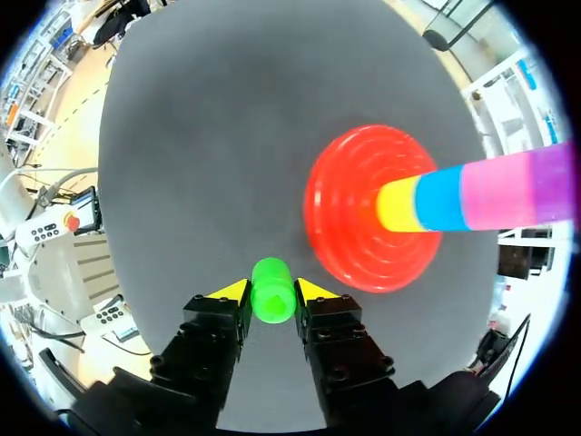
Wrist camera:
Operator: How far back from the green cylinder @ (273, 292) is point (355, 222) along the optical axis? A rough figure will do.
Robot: Something like 6 cm.
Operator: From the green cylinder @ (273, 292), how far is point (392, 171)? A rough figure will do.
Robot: My estimate is 15 cm.
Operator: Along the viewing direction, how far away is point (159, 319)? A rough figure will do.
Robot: Estimated at 16 cm.
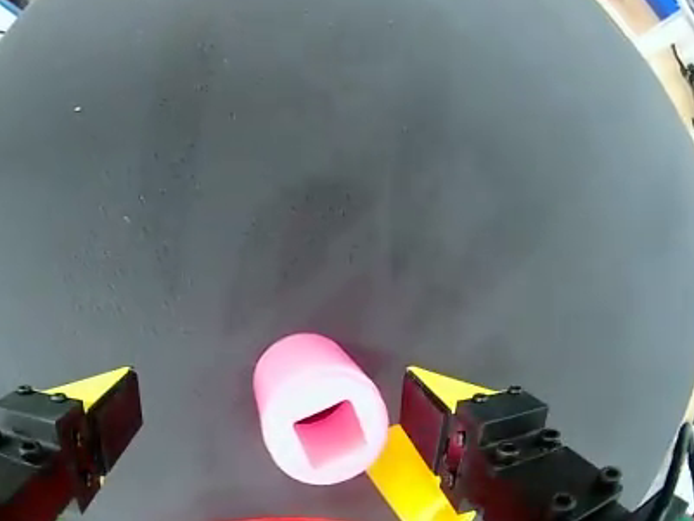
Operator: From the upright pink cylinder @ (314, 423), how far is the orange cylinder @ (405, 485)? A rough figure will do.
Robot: My estimate is 5 cm.
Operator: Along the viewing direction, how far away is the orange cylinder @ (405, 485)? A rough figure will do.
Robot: Estimated at 11 cm.
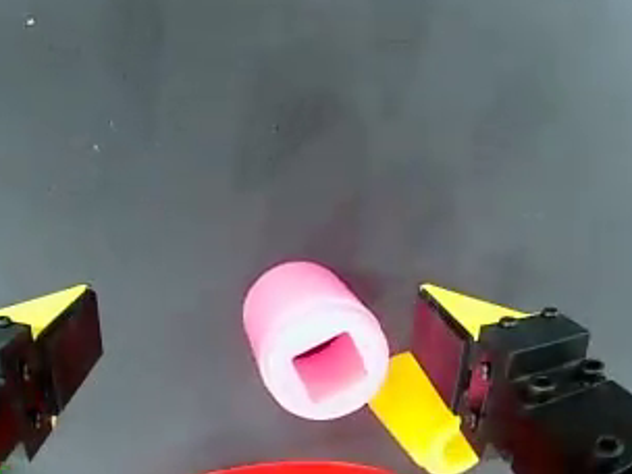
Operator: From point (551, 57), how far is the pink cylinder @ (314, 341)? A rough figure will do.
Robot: My estimate is 17 cm.
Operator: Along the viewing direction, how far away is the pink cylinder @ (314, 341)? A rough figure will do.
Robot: Estimated at 11 cm.
